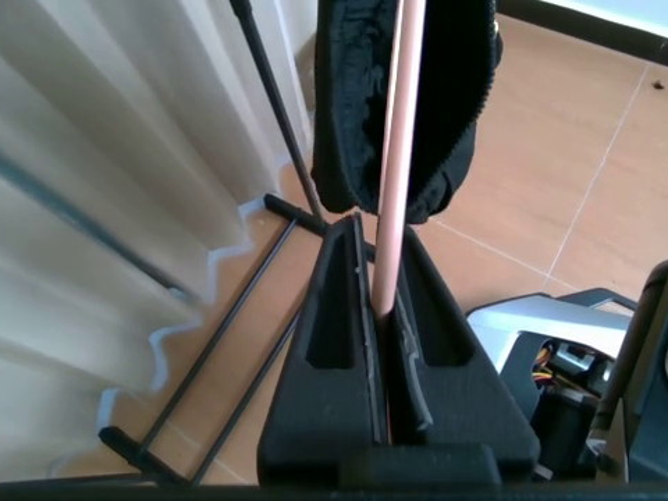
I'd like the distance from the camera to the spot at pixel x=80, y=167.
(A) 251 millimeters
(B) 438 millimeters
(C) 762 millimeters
C
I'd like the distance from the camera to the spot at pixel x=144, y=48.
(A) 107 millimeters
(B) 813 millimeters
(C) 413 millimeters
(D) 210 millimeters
B
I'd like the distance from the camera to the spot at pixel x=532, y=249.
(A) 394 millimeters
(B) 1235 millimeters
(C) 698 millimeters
B
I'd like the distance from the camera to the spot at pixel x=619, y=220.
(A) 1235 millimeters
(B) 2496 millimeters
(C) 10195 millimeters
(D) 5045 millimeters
A
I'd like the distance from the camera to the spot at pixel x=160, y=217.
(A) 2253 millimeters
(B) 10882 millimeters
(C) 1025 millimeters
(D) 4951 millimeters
C
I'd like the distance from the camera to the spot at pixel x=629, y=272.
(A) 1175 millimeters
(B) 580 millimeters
A
